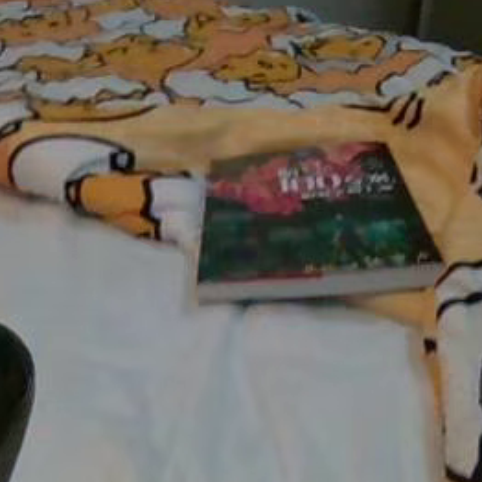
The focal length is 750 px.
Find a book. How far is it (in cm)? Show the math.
Pixel: (309, 218)
Endpoints: (201, 234), (417, 212)
Size in pixels = √((417 - 201)² + (234 - 212)²) = 217 px
Physical size ≈ 13.8 cm
Depth = focal length × physical size / size in pixels = 750 × 13.8 / 217 = 47.7 cm
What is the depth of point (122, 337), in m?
0.416
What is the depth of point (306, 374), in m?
0.386
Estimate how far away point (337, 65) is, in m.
0.867
